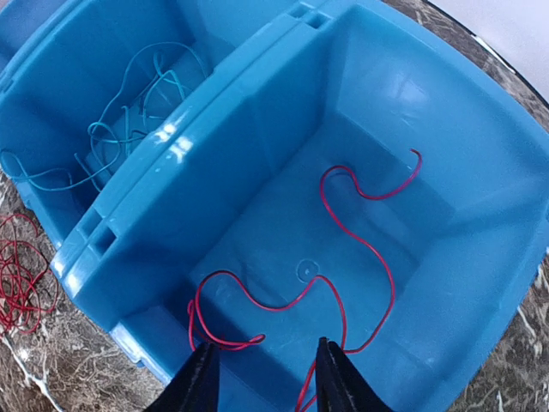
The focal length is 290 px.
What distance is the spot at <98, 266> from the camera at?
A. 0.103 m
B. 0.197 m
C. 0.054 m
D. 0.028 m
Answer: A.
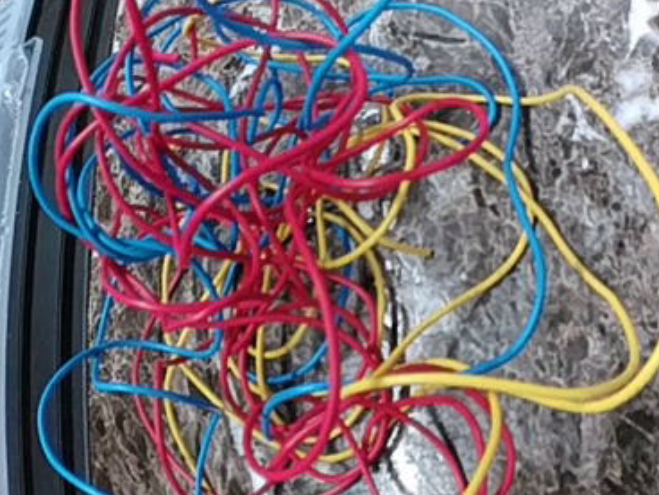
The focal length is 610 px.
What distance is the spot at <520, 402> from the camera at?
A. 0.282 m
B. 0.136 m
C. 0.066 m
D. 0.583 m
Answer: B.
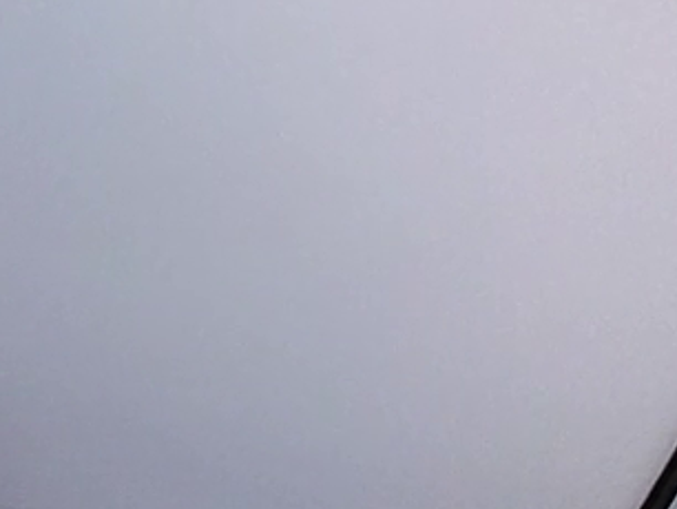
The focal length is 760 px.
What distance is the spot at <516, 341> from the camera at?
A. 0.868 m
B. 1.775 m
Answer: A.
